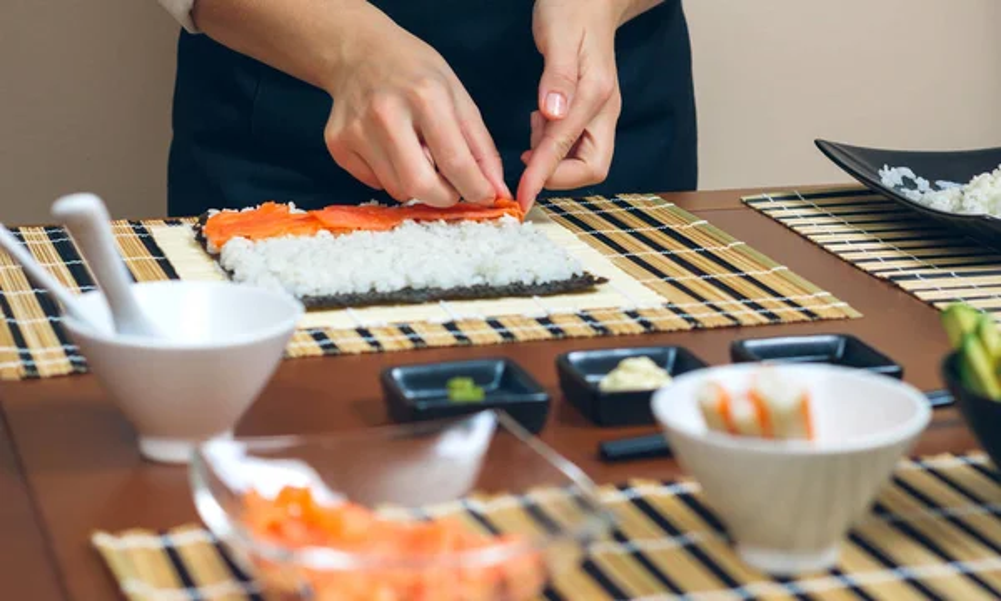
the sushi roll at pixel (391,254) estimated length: 0.21 m
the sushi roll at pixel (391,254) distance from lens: 1.14 m
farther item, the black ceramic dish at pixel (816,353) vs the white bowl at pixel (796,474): the black ceramic dish
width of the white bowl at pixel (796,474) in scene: 0.08 m
